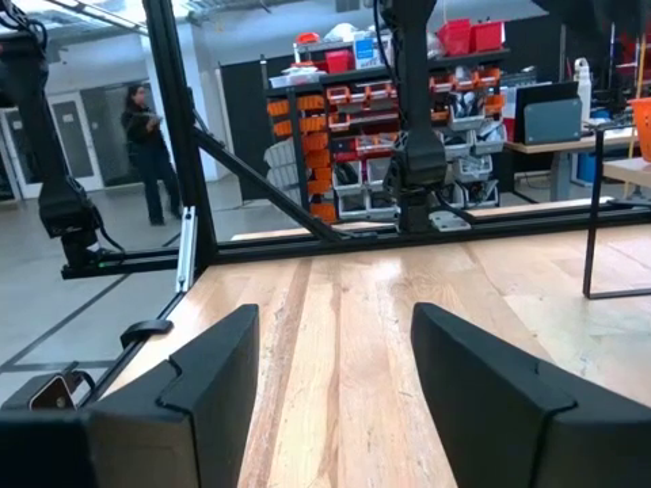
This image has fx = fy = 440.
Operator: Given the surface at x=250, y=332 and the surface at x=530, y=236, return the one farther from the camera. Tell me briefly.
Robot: The surface at x=530, y=236.
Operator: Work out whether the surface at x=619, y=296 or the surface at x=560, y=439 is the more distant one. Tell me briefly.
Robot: I think the surface at x=619, y=296.
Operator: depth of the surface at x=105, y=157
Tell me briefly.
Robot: 192.7 inches or so.
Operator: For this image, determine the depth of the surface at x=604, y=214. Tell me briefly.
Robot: I'd estimate 28.4 inches.
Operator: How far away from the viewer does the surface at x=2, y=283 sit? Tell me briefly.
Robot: Its depth is about 127.9 inches.
